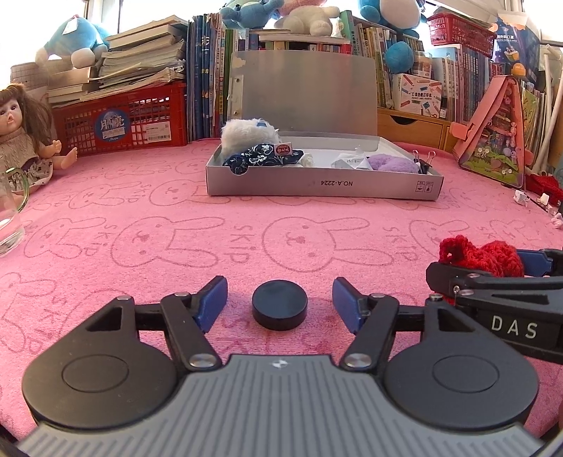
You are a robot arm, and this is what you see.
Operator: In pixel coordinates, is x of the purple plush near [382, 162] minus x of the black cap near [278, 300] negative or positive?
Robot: positive
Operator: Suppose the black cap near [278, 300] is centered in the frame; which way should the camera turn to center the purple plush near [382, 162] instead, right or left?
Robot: right
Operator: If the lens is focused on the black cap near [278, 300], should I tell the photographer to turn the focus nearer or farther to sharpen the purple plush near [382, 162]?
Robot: farther
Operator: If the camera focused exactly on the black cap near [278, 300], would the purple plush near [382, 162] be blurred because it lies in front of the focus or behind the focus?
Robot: behind the focus
